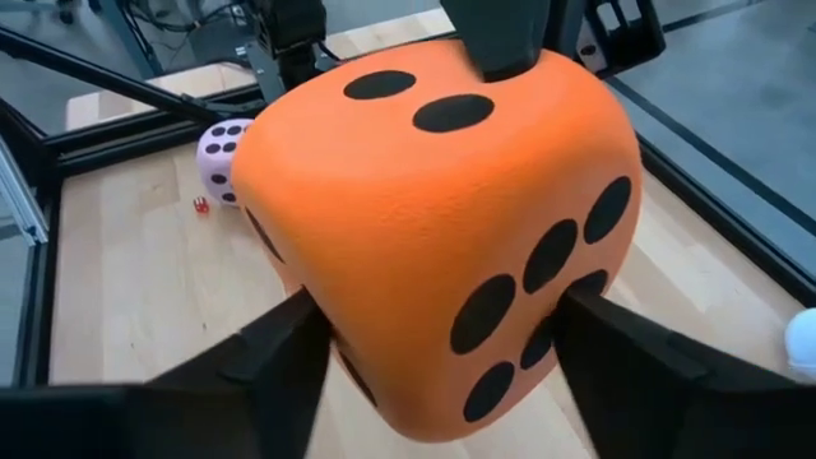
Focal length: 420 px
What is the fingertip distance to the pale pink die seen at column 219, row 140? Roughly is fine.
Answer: It measures 44cm.
